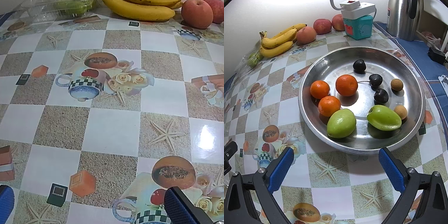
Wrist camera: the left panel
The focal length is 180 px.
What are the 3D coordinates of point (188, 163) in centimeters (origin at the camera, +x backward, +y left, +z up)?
(-19.5, -9.3, -5.7)

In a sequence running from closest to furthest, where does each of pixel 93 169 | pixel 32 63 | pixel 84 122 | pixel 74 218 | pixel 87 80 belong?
pixel 74 218 < pixel 93 169 < pixel 84 122 < pixel 87 80 < pixel 32 63

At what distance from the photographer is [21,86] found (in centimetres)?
27.3

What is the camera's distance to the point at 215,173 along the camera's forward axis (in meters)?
0.18

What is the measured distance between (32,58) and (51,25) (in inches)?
4.53

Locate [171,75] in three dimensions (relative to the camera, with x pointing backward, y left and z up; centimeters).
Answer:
(-26.7, -9.3, 5.7)

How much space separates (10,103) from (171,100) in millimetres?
243

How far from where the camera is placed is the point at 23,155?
0.21 metres

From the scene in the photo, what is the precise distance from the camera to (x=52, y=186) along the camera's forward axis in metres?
0.19

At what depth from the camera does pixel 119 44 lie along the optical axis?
0.31 meters

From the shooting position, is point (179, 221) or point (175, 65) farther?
point (175, 65)

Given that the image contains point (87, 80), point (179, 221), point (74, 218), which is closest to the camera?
point (179, 221)

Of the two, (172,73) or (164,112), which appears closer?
(164,112)

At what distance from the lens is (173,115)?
0.23 metres

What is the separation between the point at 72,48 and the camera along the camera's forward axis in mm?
313

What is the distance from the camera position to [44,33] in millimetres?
347

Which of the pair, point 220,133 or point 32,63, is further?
point 32,63

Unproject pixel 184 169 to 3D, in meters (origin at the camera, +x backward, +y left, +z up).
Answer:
(-0.191, -0.086, -0.063)

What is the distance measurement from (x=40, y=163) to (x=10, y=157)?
0.05m

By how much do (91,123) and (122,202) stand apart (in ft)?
0.34

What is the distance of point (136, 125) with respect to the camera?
22.4 cm

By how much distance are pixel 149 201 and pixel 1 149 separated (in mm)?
202

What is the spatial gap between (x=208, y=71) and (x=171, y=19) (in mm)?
171
